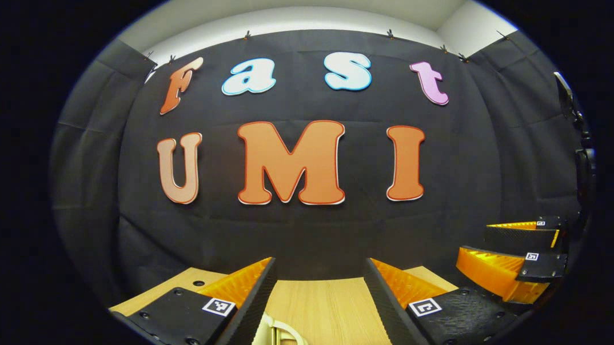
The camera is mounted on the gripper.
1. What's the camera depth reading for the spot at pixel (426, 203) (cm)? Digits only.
57.6
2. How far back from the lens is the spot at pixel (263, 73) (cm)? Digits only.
62.9
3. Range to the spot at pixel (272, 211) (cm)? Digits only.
58.0
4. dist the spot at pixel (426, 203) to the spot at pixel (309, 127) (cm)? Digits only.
53.3
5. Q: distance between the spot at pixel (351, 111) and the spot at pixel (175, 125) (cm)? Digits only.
72.5
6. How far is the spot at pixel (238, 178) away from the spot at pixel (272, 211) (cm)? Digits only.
17.2
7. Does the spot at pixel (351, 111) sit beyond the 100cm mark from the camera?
no
